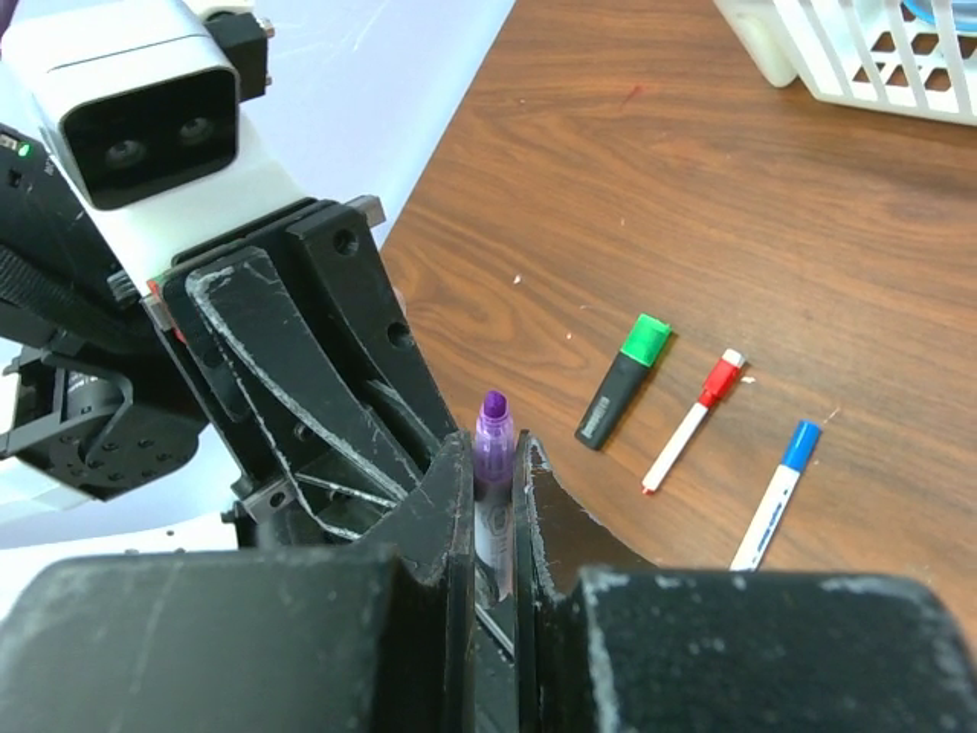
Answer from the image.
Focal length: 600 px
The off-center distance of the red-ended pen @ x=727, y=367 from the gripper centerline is 15.0 cm to the right.
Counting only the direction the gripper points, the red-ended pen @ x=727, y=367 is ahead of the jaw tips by 17.4 cm.
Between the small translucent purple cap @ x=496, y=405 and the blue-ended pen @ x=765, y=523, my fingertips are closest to the small translucent purple cap.
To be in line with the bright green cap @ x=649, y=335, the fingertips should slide 10.7 cm to the right.
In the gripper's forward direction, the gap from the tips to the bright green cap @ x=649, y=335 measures 21.5 cm.
